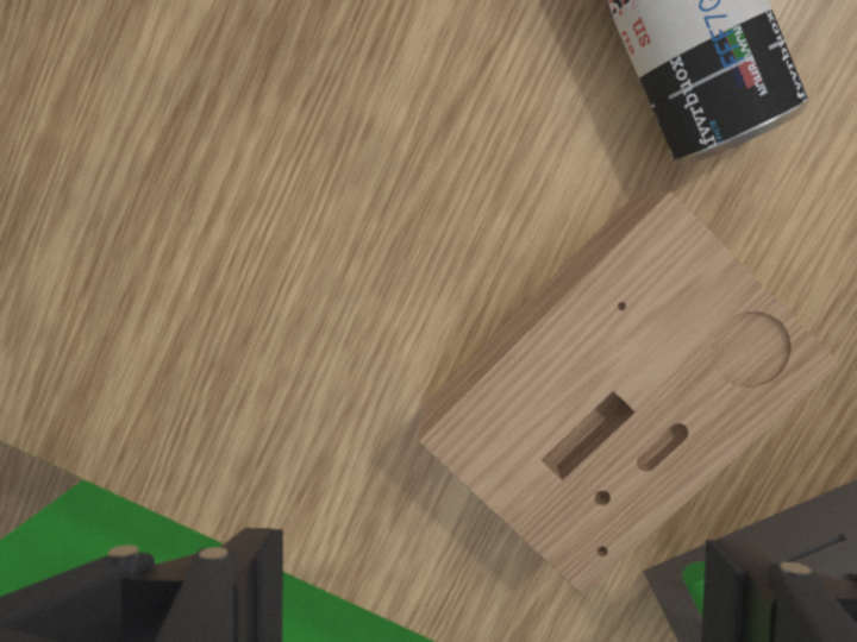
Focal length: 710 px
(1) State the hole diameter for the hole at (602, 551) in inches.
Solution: Roughly 0.2 inches.
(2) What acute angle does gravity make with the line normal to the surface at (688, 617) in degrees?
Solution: Roughly 90°.
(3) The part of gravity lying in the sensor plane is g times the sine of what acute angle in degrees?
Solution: Roughly 9°.
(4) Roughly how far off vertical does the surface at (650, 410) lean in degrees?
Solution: Roughly 90°.
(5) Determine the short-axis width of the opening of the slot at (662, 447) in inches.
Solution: Roughly 0.4 inches.
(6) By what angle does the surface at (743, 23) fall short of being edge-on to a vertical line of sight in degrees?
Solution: Roughly 77°.
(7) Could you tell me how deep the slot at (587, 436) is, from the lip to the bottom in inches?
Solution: Roughly 0.8 inches.
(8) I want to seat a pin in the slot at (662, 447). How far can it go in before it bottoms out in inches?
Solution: Roughly 0.4 inches.
